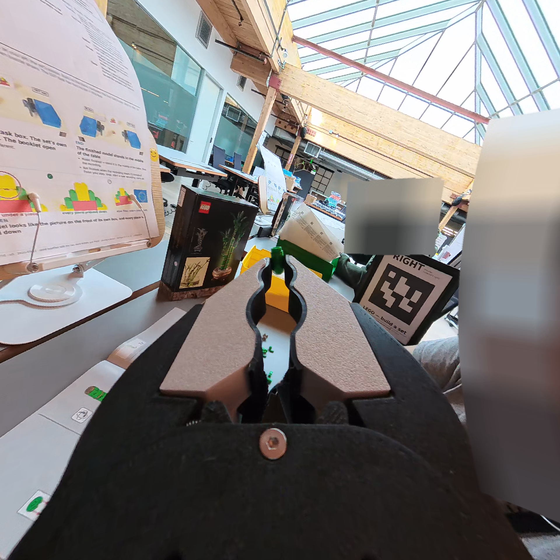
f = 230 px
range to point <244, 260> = 70.8 centimetres
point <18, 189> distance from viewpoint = 28.4 centimetres
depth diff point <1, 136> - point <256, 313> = 16.3 centimetres
